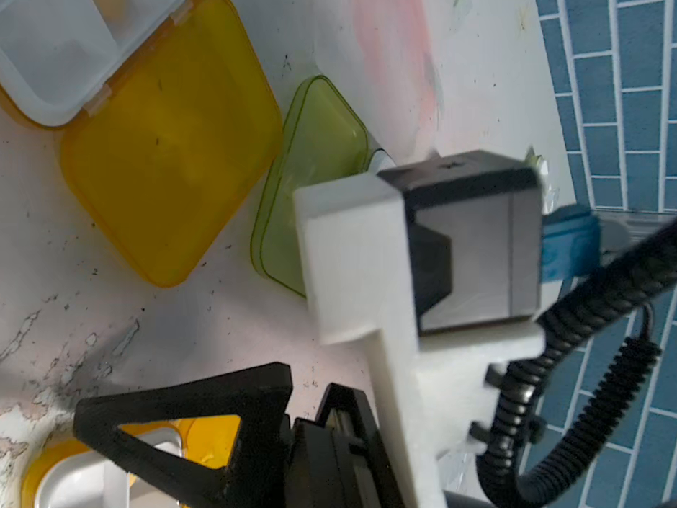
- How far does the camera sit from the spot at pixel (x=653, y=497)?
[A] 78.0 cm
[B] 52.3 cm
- A
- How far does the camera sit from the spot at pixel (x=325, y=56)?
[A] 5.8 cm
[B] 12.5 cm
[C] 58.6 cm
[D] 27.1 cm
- D
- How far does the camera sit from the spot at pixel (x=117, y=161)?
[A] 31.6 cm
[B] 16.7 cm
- B
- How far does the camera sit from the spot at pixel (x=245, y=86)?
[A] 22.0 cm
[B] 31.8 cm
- A
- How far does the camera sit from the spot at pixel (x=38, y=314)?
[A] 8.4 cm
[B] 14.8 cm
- B
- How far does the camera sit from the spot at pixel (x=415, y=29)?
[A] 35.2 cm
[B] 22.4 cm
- A
